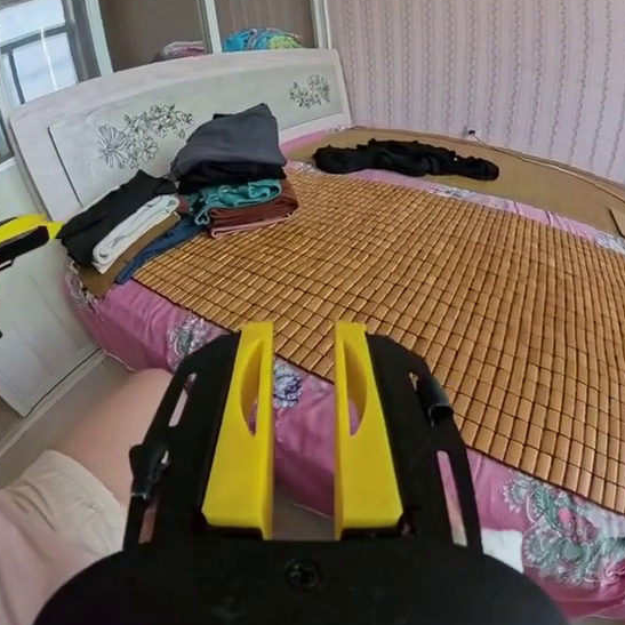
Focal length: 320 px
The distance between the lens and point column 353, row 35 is 160 centimeters.
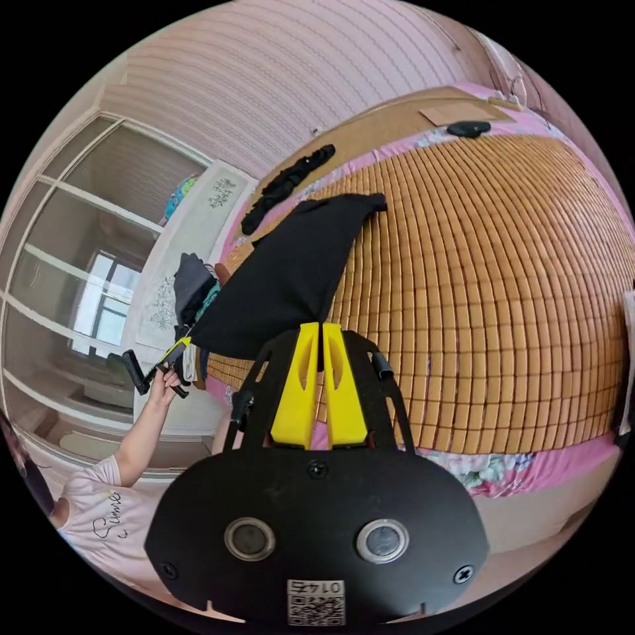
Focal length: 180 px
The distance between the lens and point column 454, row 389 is 23 centimeters.
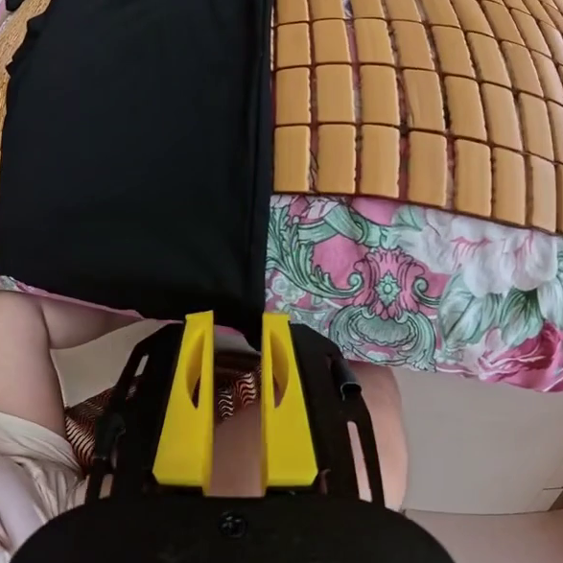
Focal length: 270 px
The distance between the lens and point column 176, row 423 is 6 centimeters.
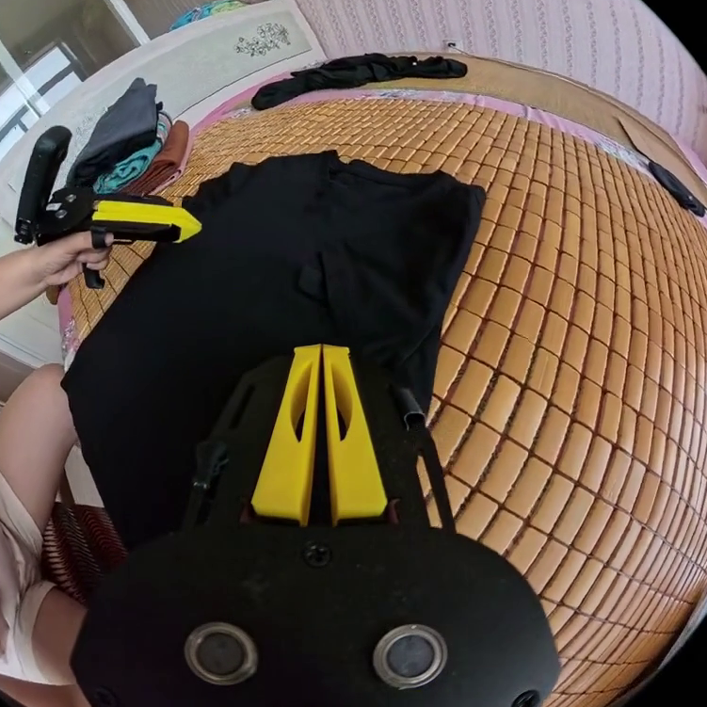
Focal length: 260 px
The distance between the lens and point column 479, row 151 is 30 centimeters.
